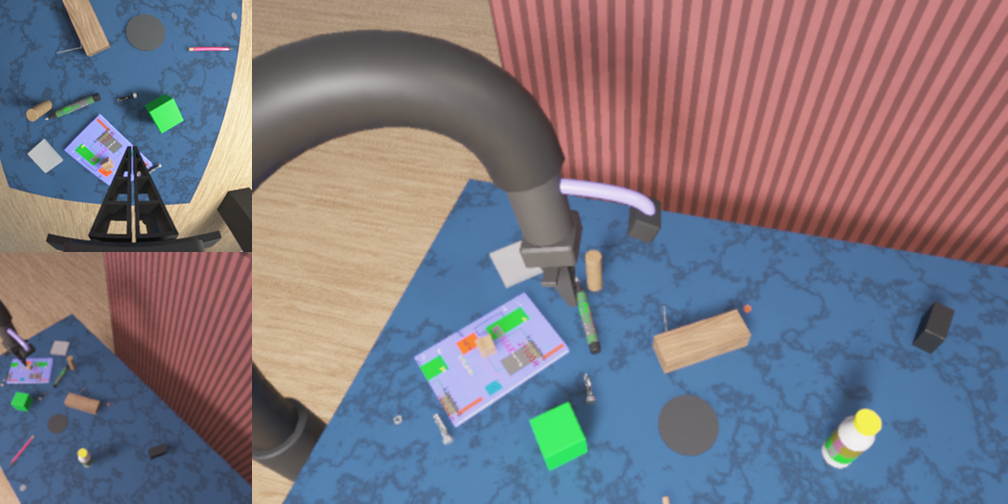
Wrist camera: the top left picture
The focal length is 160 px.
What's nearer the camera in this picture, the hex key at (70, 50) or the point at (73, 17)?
point at (73, 17)
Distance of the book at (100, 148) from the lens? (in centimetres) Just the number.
39.2
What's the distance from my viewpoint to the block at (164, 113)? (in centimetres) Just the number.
31.9
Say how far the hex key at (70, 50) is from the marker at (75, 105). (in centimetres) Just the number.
12.9
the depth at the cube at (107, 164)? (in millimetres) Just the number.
382
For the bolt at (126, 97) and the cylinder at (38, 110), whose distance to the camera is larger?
bolt
